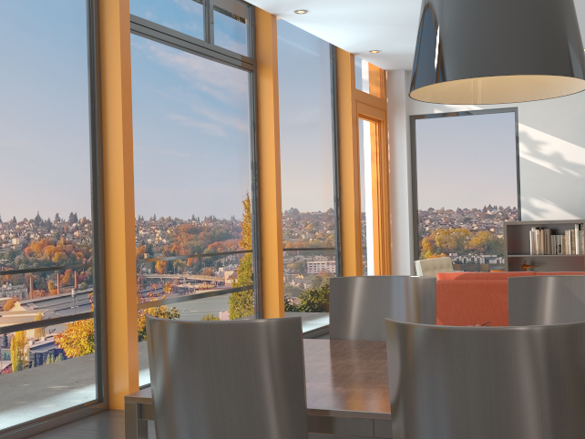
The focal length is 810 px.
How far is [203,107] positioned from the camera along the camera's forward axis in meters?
6.73

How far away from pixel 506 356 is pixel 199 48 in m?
5.35

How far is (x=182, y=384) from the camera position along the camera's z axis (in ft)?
6.82

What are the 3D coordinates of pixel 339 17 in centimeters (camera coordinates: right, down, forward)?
(45, -191, 763)

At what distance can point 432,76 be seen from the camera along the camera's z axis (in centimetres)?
237

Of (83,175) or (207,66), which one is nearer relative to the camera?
(83,175)

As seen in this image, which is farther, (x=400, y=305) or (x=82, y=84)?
(x=82, y=84)

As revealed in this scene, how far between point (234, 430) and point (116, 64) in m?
3.91

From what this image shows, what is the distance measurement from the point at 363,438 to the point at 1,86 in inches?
122

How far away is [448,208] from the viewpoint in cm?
1026

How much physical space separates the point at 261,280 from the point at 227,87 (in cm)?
178

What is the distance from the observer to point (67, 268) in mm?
5236

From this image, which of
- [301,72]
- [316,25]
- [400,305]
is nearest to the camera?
[400,305]

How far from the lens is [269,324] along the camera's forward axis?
2.02m

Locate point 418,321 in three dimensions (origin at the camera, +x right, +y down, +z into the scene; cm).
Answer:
(53, 43, 336)

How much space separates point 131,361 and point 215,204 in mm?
1802

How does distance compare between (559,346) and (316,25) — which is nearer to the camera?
(559,346)

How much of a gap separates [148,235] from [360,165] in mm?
4213

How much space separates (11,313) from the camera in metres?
4.80

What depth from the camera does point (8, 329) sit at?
15.7 ft

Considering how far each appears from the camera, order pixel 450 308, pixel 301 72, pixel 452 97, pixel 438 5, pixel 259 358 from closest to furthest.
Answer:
pixel 259 358 → pixel 438 5 → pixel 452 97 → pixel 450 308 → pixel 301 72

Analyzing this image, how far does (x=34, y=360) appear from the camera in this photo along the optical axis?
4.96m

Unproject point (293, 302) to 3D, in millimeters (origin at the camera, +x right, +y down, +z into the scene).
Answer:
(17, 839, 8160)
